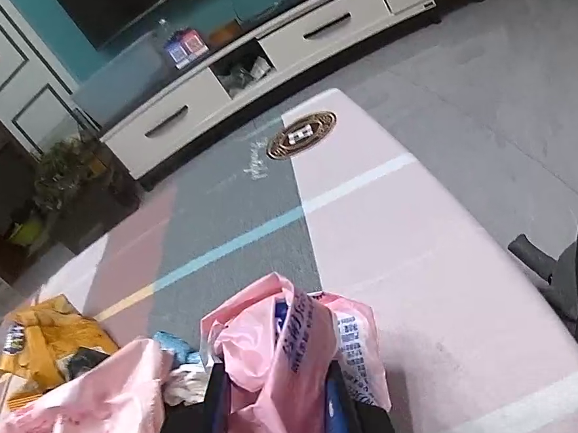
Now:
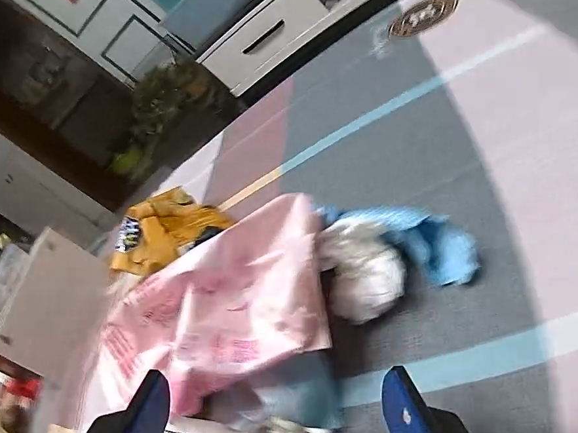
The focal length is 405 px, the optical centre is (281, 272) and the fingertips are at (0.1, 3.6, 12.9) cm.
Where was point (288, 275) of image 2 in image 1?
[137, 417]
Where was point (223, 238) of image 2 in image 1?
[84, 381]
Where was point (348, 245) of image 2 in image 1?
[193, 385]
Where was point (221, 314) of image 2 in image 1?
out of view
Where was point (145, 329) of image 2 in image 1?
out of view
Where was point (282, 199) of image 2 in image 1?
[135, 344]
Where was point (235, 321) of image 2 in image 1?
out of view
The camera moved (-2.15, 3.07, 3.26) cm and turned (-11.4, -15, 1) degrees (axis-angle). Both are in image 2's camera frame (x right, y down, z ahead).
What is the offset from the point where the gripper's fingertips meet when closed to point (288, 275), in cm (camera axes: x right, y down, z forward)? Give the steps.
Same point in image 1: (137, 417)
Lens distortion: too large to triangulate
Depth by eye ~ 16.1 cm
Right of the camera = (x - centre x) * depth / focal length = (288 - 281) * 16.1 / 405 = 0.3 cm
Down from the camera = (y - centre y) * depth / focal length = (275 - 272) * 16.1 / 405 = 0.1 cm
From the fingertips = (right, down, depth) - fingertips = (0.3, 0.1, 16.1) - (0.1, 3.6, 12.9) = (0.2, -3.5, 3.2) cm
Would the fingertips close on that exact spot? no
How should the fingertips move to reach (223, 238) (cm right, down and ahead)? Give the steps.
Same point in image 1: (84, 381)
Lens distortion: too large to triangulate
Depth by eye ~ 17.1 cm
Right of the camera = (x - centre x) * depth / focal length = (223 - 281) * 17.1 / 405 = -2.4 cm
Down from the camera = (y - centre y) * depth / focal length = (238 - 272) * 17.1 / 405 = -1.4 cm
From the fingertips = (right, down, depth) - fingertips = (-2.4, -1.4, 17.1) - (0.1, 3.6, 12.9) = (-2.5, -5.0, 4.2) cm
Would the fingertips close on that exact spot? no
